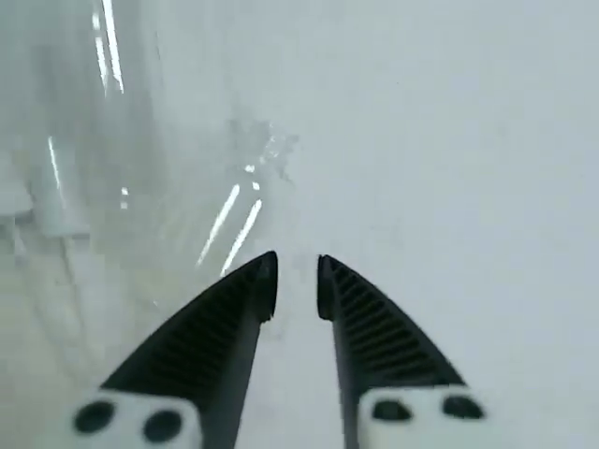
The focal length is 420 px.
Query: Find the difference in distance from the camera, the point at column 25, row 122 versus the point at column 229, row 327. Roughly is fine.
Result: 0.09 m
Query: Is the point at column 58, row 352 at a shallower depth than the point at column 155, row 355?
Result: no
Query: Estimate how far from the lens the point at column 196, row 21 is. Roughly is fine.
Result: 0.20 m
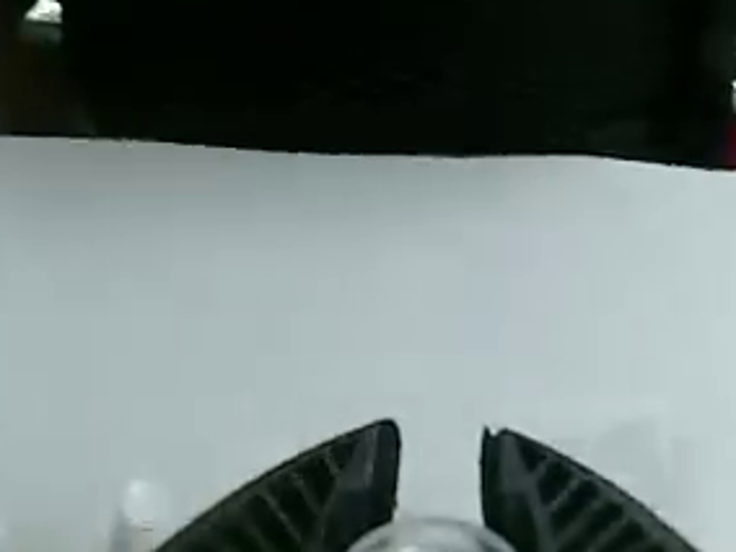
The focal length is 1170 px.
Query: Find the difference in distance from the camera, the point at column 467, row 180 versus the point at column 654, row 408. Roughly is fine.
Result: 0.08 m
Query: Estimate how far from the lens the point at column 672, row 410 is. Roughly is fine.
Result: 0.45 m
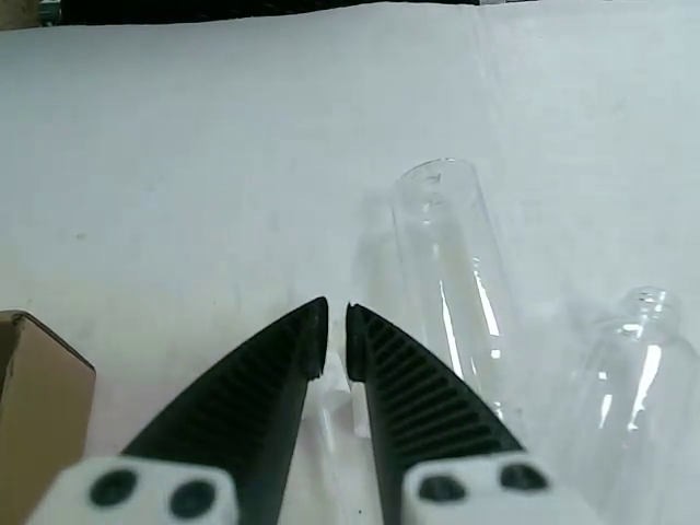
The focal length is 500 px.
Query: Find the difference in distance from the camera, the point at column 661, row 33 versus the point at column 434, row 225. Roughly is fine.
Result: 0.07 m
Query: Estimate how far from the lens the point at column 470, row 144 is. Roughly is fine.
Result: 0.26 m
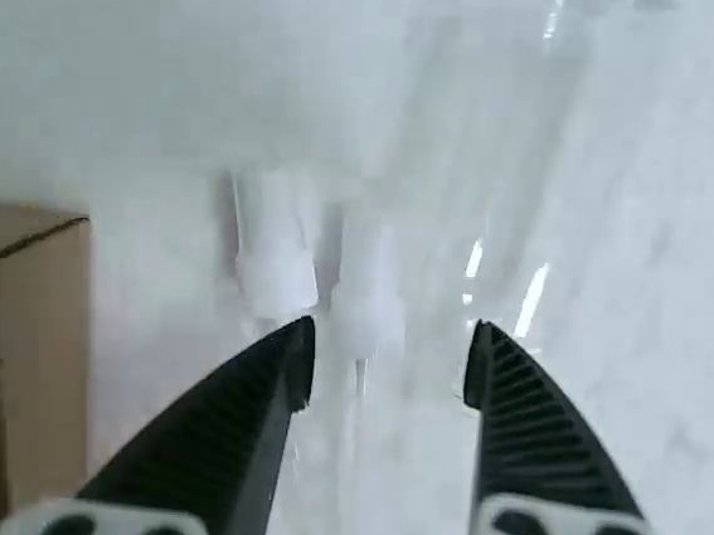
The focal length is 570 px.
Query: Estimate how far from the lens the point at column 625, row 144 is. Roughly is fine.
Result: 0.16 m
